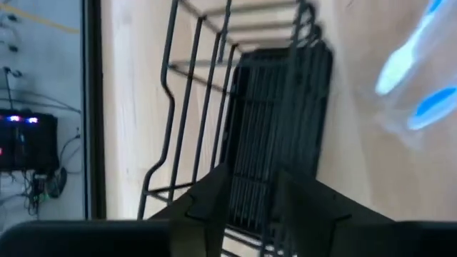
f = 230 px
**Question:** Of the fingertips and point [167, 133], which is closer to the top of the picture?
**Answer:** point [167, 133]

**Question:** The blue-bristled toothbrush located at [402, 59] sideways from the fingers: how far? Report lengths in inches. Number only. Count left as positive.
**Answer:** -4.2

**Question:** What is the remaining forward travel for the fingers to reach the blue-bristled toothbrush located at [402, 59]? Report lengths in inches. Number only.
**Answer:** 2.6

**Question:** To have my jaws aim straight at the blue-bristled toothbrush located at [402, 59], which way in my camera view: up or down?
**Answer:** up

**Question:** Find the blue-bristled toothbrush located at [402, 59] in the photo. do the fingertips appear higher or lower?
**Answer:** lower

